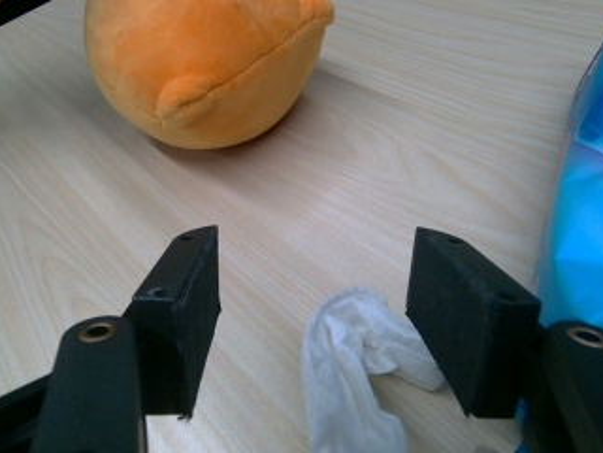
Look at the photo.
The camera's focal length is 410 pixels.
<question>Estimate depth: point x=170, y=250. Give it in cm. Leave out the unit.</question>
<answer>9</answer>
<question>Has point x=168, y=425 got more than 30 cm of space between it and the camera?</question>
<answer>No.</answer>
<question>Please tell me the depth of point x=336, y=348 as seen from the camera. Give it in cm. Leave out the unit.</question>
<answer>14</answer>
